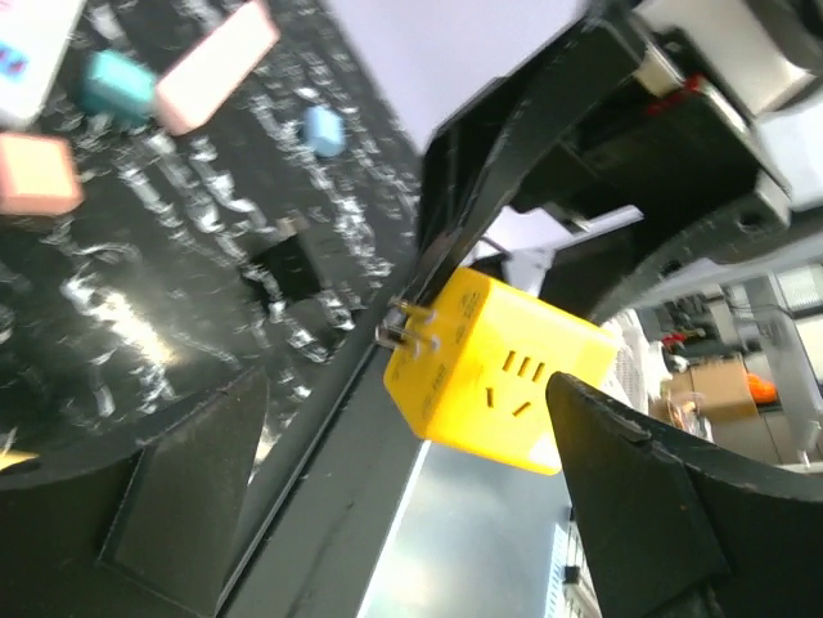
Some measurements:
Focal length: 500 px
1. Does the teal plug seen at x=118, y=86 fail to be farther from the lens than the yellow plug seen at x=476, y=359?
No
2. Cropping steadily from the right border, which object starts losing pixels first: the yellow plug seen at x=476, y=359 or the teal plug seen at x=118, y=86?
The yellow plug
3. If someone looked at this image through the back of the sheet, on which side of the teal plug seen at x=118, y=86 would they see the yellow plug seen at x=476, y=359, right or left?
Left
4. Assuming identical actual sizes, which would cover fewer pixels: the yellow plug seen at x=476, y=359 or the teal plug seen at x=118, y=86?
The teal plug
